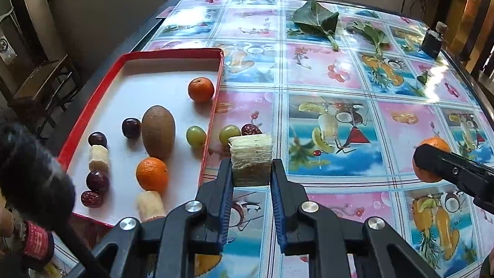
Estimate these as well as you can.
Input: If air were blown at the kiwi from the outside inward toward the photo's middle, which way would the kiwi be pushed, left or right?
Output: right
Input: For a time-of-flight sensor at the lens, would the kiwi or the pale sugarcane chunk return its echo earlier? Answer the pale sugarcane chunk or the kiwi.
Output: the pale sugarcane chunk
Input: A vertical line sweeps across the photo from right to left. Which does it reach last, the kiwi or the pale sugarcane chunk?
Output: the kiwi
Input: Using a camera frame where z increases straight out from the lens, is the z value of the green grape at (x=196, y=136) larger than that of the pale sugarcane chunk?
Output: yes
